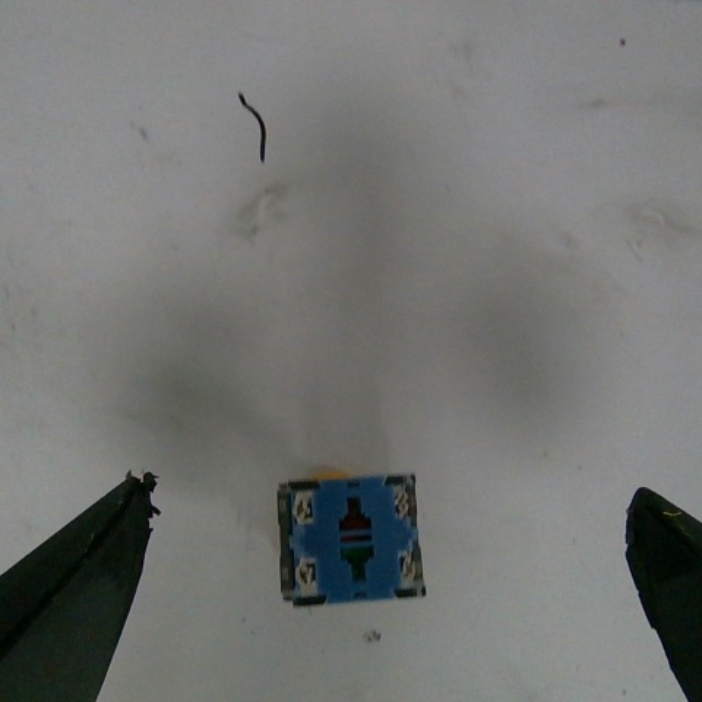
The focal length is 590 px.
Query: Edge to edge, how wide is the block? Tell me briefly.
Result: 3.3 cm wide.
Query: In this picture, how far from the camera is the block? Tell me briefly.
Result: Roughly 13.9 cm.
